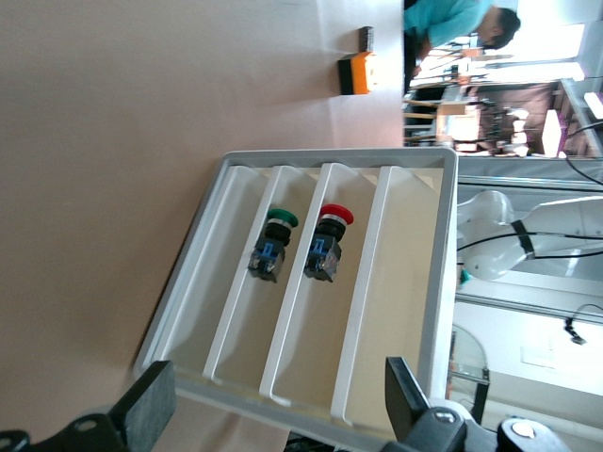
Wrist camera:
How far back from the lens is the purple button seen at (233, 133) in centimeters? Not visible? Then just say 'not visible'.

not visible

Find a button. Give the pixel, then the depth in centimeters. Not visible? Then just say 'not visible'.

(331, 241), 37.2cm

